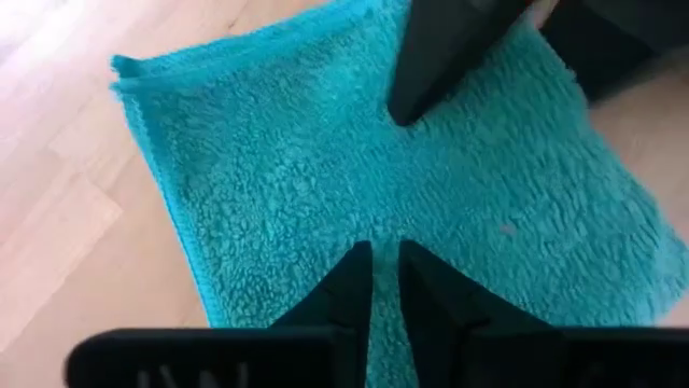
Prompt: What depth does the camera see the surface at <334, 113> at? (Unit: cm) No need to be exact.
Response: 13 centimetres

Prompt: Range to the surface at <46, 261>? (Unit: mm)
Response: 131 millimetres

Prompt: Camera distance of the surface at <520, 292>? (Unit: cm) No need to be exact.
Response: 12 centimetres

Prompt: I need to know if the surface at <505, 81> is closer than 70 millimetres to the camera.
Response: Nope

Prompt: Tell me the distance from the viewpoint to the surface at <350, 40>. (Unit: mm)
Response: 138 millimetres

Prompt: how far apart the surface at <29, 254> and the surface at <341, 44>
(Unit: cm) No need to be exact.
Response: 15 centimetres

